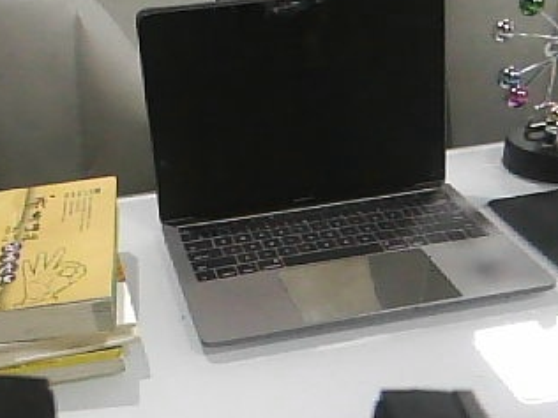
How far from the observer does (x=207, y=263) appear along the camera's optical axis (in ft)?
2.547

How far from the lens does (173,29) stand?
0.797m

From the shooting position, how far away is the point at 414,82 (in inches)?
34.46

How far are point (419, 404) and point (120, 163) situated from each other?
105.7 cm

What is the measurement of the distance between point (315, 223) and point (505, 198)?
0.206 meters

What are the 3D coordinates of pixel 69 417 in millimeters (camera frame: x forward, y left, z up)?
(611, 151, -150)

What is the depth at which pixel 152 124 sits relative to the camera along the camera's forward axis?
0.816 metres

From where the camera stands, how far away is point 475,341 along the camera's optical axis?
26.88 inches

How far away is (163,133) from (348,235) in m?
0.200

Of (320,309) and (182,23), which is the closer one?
(320,309)

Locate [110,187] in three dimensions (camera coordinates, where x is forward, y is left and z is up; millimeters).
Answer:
(784, 154, 20)

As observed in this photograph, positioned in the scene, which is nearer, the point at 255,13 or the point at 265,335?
the point at 265,335

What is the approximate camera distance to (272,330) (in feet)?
2.243

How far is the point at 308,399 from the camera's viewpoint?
2.041ft

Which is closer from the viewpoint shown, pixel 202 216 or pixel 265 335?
pixel 265 335

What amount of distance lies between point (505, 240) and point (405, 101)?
174mm

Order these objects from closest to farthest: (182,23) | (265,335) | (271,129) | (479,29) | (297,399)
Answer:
(297,399)
(265,335)
(182,23)
(271,129)
(479,29)

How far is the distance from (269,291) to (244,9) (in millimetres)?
268

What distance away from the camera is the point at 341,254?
2.583ft

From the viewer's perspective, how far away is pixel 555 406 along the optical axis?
615 millimetres

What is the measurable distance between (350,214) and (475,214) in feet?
0.391

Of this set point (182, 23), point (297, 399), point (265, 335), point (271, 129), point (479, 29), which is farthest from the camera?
point (479, 29)

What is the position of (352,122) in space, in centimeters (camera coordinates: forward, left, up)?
(86.9, -7.2, 8.5)
